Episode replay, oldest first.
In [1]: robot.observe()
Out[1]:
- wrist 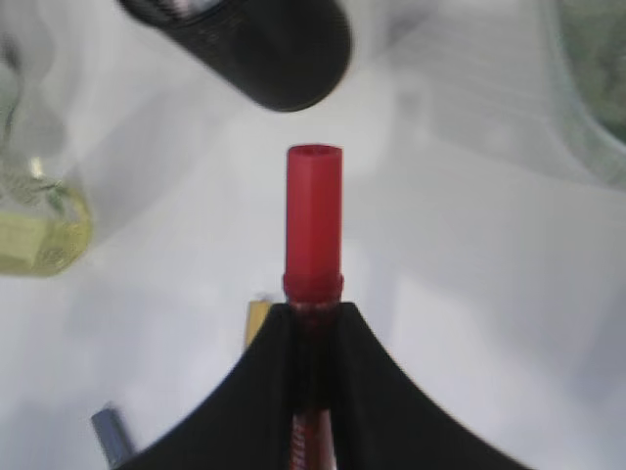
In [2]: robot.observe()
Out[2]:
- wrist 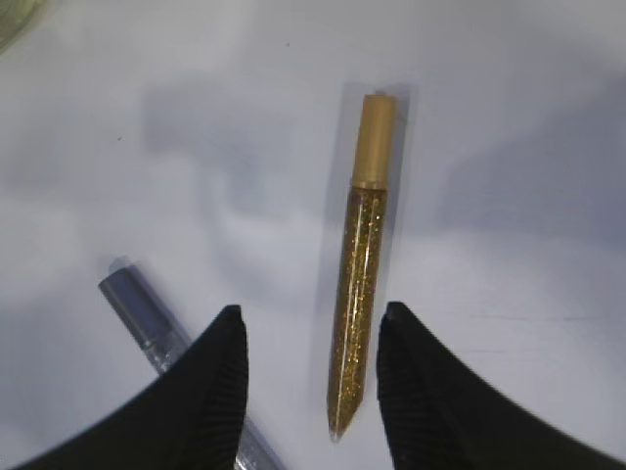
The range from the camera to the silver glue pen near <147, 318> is 19 centimeters.
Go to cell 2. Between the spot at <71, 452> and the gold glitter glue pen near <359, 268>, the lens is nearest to the spot at <71, 452>.
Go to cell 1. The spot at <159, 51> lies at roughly 34 centimeters from the camera.
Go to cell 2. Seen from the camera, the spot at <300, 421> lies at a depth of 20 centimeters.
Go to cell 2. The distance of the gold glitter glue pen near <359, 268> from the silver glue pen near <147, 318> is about 9 centimeters.
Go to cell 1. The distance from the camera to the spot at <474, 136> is 25 centimeters.
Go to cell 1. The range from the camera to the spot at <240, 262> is 29 centimeters.
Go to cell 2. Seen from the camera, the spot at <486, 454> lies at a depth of 6 centimeters.
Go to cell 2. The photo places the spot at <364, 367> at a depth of 19 centimeters.
